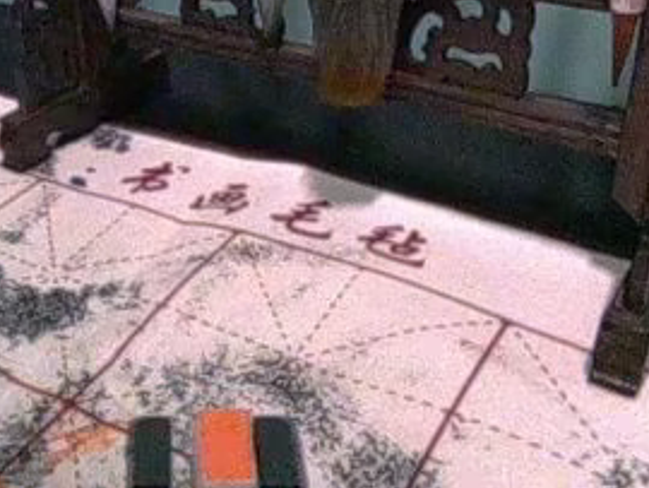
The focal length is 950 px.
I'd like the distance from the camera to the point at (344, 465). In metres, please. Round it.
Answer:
0.27 m.
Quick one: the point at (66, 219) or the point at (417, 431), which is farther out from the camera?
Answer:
The point at (66, 219).
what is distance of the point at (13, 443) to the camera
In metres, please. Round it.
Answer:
0.27 m.
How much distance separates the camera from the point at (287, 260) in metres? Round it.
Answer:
0.34 m.
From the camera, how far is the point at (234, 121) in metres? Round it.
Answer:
0.43 m.
